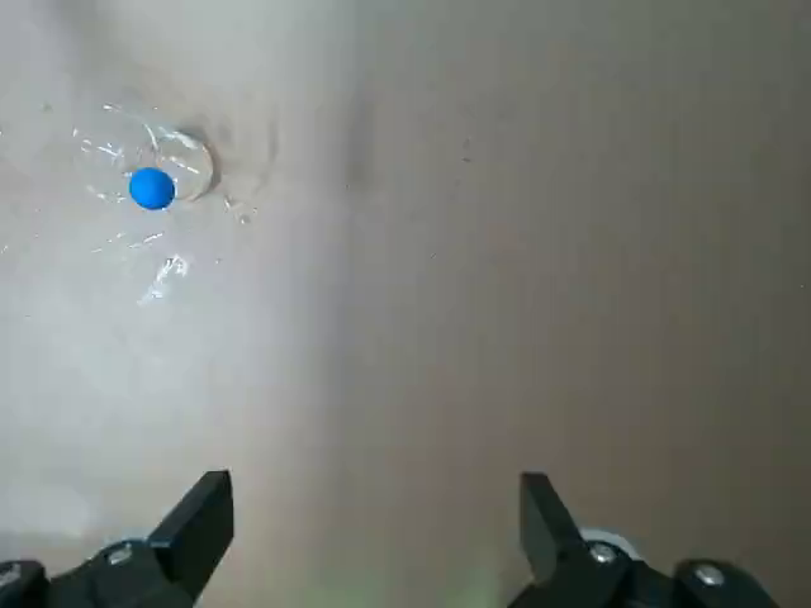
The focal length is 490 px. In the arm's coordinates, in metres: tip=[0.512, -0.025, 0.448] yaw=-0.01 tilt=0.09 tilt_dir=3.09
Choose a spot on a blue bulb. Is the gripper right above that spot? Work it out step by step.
Blue bulb: at (150, 184)
Where the gripper would land: (433, 310)
Offset right in the picture ≈ -0.225 m
Offset up in the picture ≈ 0.128 m
Picture right, in the arm's axes = (cos(yaw), sin(yaw)) = (cos(-0.01), sin(-0.01)) = (1.000, -0.010)
Picture up, in the arm's axes = (-sin(yaw), cos(yaw)) = (0.010, 1.000)
Move = offset right × picture right + offset up × picture up = -0.225 × (1.000, -0.010) + 0.128 × (0.010, 1.000) = (-0.224, 0.130) m
Goal = tip + move = (0.512, -0.025) + (-0.224, 0.130) = (0.288, 0.105) m
Length of the move = √((-0.224)² + 0.130²) = 0.259 m
Lined up (within 0.02 m)? 0.259 ≥ 0.02, so no
